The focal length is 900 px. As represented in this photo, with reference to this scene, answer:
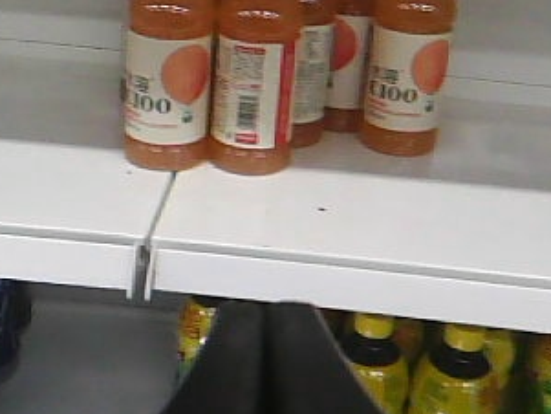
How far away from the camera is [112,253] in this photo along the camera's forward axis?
586 millimetres

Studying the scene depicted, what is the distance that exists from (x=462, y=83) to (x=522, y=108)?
62mm

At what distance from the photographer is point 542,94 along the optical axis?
87.2cm

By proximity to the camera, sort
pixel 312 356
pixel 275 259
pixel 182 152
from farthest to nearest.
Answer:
pixel 182 152 > pixel 275 259 > pixel 312 356

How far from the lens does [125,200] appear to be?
2.086 feet

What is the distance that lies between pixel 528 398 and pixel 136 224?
1.295ft

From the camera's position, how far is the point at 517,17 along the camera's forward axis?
2.779 ft

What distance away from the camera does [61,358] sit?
0.95 meters

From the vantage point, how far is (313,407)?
91 millimetres

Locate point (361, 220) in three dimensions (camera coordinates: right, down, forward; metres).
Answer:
(0.060, 0.010, 0.636)

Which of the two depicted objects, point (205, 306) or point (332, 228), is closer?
point (332, 228)

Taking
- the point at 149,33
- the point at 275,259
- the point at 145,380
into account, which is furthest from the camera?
the point at 145,380

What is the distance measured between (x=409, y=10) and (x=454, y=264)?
0.21 metres

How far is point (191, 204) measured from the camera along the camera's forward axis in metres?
0.64

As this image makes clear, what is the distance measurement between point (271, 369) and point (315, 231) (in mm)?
519

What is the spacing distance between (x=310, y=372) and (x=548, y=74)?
824 millimetres

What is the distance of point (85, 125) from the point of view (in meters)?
0.74

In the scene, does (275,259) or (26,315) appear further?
(26,315)

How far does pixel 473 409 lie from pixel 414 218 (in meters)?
0.16

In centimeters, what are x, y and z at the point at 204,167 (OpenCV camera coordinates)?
(-5.5, -3.0, 69.2)

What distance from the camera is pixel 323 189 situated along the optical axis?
0.68 metres

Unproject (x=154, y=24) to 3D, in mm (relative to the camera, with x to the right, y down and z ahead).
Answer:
(-85, -128, 631)

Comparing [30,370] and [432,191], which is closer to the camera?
[432,191]
